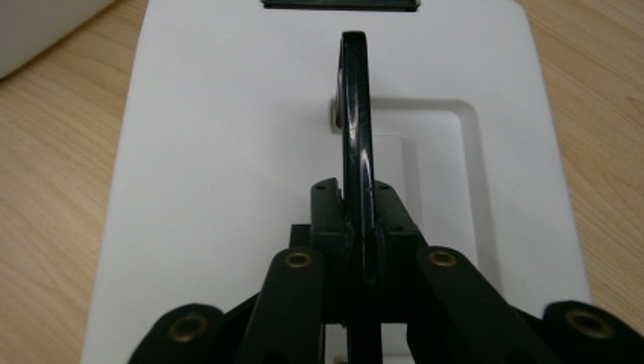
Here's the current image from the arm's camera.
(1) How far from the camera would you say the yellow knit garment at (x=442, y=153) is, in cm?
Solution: not found
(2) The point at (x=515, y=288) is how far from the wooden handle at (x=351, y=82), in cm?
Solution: not in frame
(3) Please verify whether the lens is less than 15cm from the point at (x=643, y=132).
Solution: nope
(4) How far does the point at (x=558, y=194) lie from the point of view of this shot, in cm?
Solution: 17.8cm
